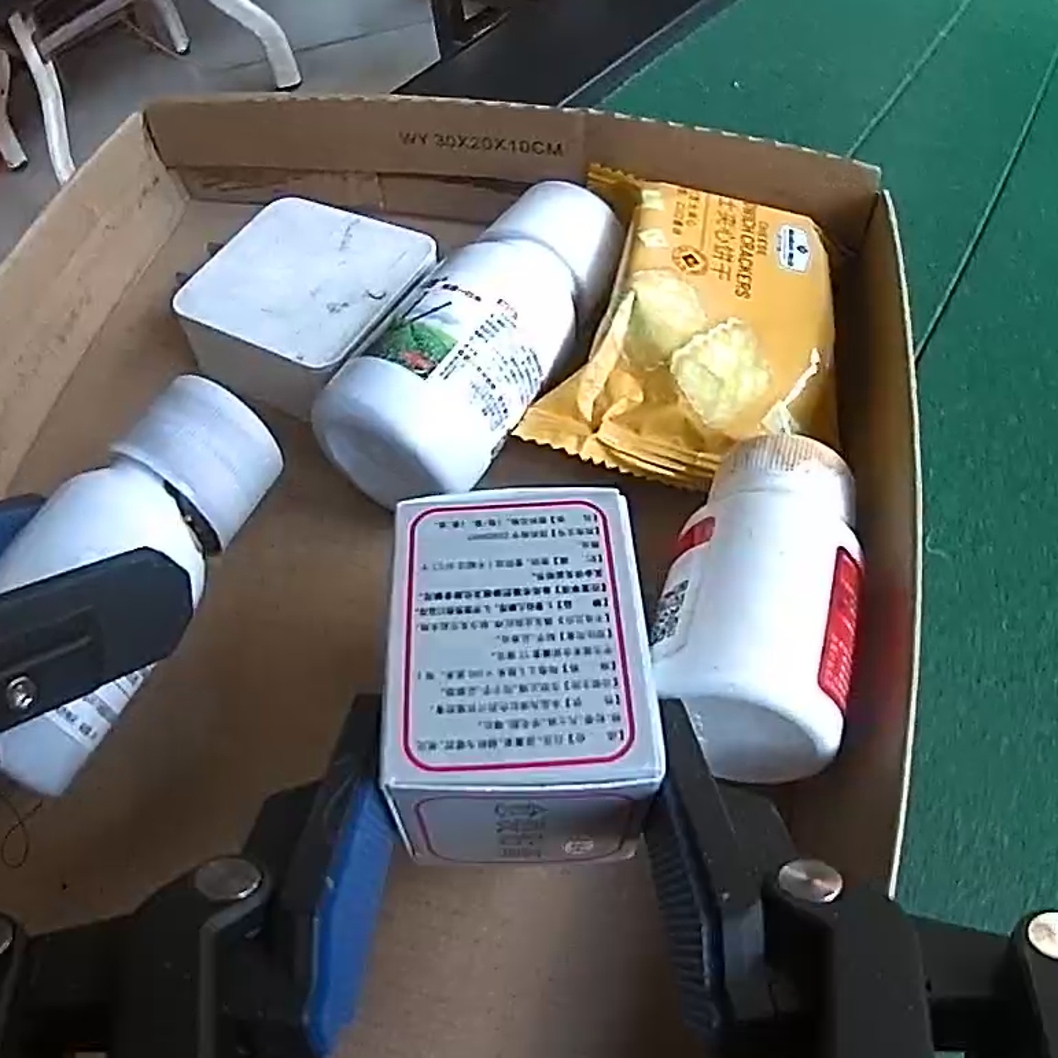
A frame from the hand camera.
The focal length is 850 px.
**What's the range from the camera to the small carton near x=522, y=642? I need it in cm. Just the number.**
10.7

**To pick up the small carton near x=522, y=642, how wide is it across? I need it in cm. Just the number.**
3.4

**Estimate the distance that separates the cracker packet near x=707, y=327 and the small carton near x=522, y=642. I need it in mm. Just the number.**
86

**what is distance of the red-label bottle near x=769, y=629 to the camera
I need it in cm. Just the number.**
12.4

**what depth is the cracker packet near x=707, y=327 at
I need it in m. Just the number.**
0.164

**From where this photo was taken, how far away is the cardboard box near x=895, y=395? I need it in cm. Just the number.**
14.8

